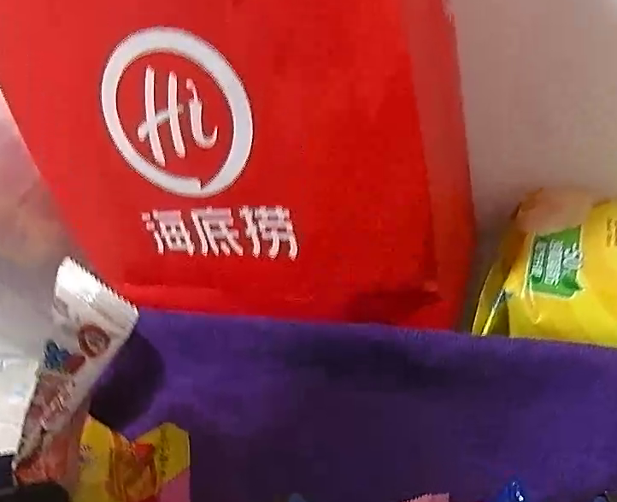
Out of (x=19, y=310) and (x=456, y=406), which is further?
(x=19, y=310)

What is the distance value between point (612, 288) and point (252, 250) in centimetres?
17.8

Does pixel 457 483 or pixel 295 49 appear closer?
pixel 295 49

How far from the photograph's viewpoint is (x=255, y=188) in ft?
0.775

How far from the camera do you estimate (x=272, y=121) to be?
0.210 metres

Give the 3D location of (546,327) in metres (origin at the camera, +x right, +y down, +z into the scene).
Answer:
(0.112, 0.035, 0.230)

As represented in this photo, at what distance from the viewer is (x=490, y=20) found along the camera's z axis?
25.3 centimetres

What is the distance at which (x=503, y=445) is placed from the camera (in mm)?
213

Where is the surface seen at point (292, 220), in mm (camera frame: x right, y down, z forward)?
(-7, -14, 238)

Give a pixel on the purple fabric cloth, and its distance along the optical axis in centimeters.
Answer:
[404, 398], 24.9 centimeters

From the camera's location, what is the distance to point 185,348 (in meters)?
0.310

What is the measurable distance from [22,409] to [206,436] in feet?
0.577

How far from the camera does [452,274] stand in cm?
25.5

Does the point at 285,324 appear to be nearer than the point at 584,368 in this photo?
No

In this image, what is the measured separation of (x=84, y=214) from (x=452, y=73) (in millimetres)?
217

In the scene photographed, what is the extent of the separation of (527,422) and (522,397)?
12 millimetres

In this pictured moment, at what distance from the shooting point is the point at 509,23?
0.250 meters

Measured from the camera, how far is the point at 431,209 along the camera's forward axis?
0.208m
